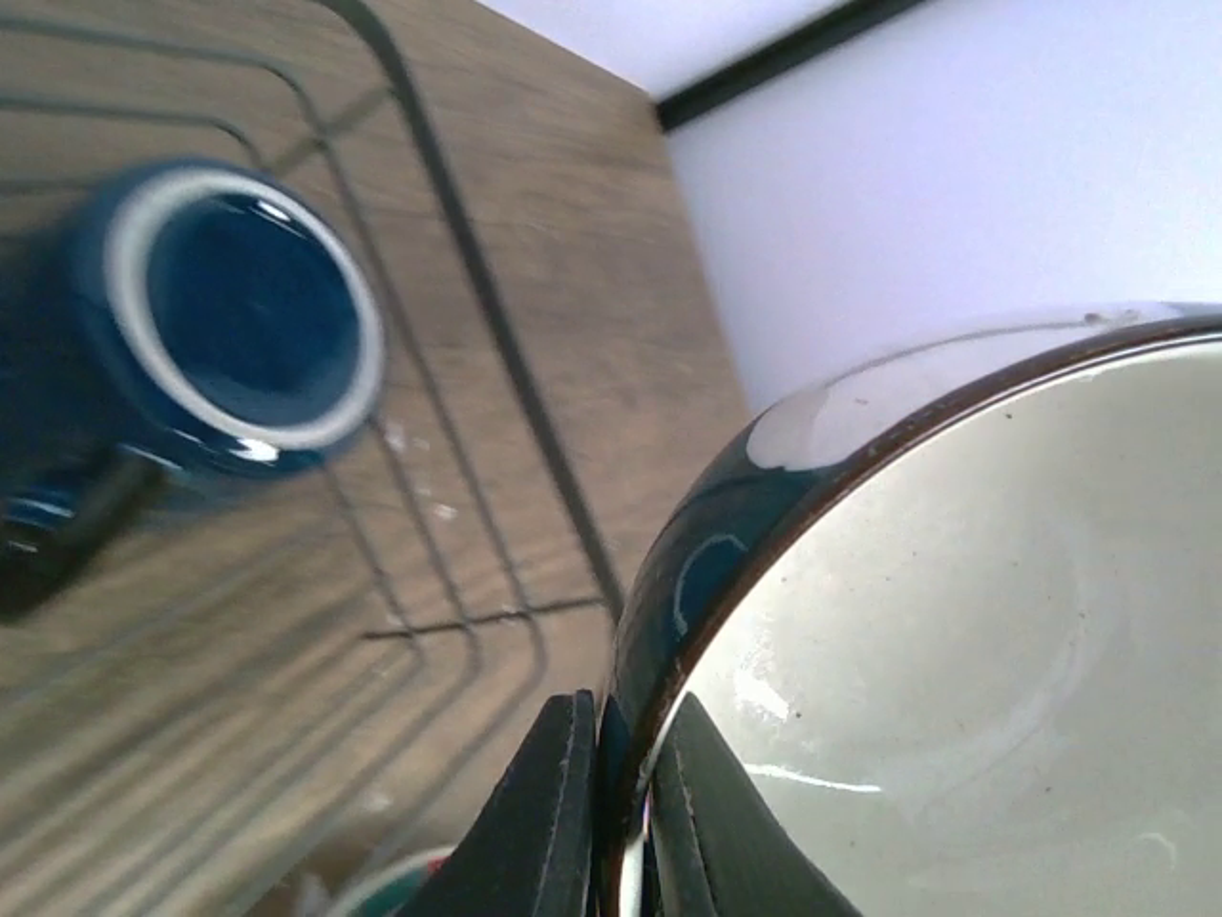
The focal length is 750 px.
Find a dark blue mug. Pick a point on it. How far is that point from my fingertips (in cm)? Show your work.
Where the fingertips would meet: at (623, 737), depth ≈ 9.5 cm
Dark blue mug: at (193, 344), depth ≈ 17.1 cm
Forward = object depth - fingertip depth = 17.1 - 9.5 = 7.6 cm
Right of the fingertips ≈ -9.8 cm
Down from the fingertips ≈ -6.2 cm
Straight-line distance = sqrt(forward^2 + right^2 + down^2) = sqrt(7.6^2 + (-9.8)^2 + (-6.2)^2) = 13.9 cm
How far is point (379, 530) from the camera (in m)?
0.338
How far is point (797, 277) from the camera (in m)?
0.795
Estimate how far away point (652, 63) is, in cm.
71.4
